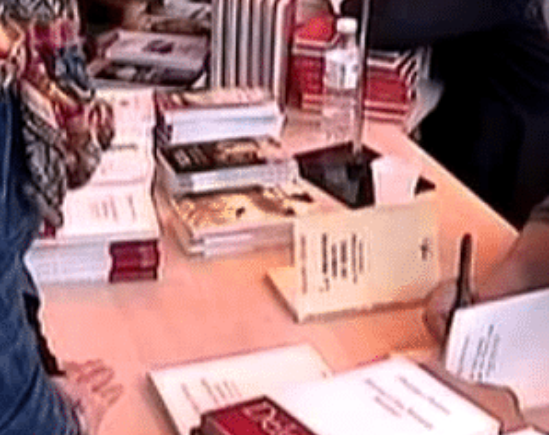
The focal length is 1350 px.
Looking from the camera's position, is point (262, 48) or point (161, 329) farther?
point (262, 48)

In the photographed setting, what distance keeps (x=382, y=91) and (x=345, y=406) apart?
117cm

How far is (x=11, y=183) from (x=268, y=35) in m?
1.12

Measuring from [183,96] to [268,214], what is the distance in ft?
1.10

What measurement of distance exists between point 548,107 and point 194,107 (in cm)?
81

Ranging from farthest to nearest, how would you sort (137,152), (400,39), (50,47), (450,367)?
1. (400,39)
2. (137,152)
3. (450,367)
4. (50,47)

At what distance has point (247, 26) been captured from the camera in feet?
7.14

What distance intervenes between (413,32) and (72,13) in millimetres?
1292

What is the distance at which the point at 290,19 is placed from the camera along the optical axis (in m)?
2.19

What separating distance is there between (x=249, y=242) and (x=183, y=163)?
18cm

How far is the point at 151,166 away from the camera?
186 centimetres

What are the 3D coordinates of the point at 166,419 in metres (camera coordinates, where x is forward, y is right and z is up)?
(1.40, -0.11, -0.21)

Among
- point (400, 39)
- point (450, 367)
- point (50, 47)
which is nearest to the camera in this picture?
point (50, 47)

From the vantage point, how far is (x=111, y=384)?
4.77ft

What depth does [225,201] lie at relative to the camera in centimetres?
183

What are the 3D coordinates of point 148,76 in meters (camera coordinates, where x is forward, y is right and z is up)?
(2.25, -0.21, 0.23)

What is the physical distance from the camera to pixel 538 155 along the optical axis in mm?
2499

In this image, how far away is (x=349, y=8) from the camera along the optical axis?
2.50m

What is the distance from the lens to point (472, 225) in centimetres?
187

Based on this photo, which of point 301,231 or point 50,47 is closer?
point 50,47

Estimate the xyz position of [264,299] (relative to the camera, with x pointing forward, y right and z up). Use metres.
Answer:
(1.64, -0.01, -0.10)

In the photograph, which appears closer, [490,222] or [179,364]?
[179,364]

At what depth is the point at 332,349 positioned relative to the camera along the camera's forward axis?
1.53 metres
